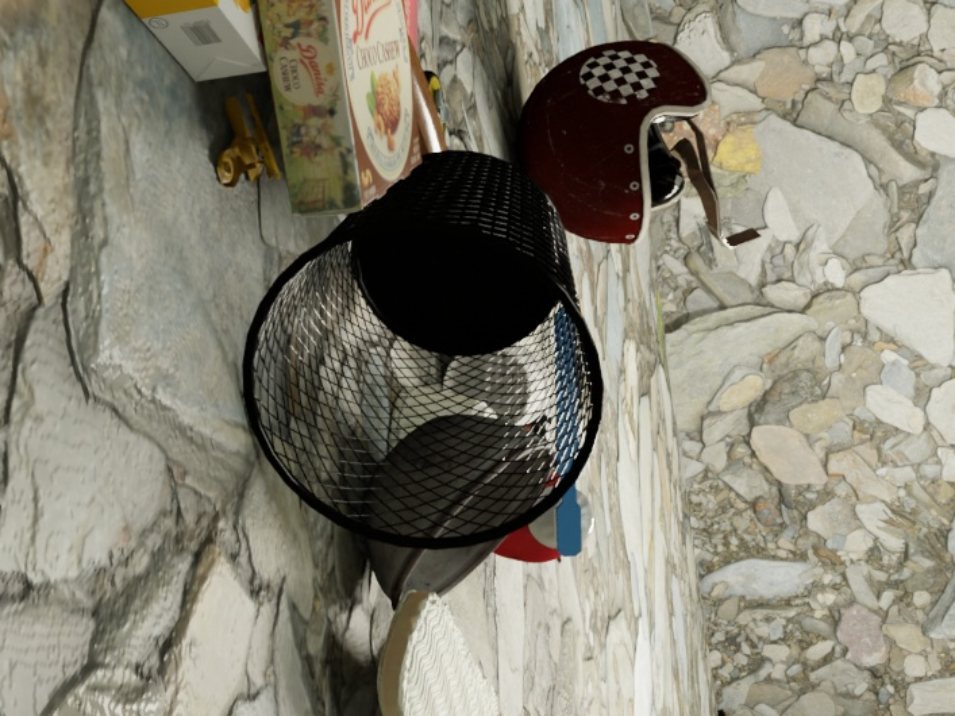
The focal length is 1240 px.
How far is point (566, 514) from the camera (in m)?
1.071
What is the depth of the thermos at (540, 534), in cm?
95.5
